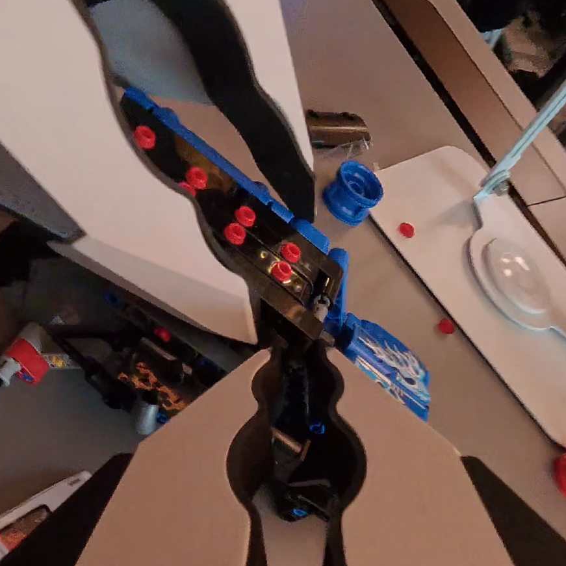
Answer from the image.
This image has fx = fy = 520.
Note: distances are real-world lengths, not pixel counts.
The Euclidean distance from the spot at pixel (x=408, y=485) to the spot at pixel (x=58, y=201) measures 0.077 meters.
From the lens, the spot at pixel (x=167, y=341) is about 0.155 meters away.
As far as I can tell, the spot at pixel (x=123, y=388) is 0.172 meters from the camera.
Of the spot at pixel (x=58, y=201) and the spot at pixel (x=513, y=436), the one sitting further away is the spot at pixel (x=513, y=436).
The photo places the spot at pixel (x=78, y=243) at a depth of 0.102 meters.
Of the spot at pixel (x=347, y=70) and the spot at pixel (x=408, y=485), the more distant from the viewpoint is the spot at pixel (x=347, y=70).
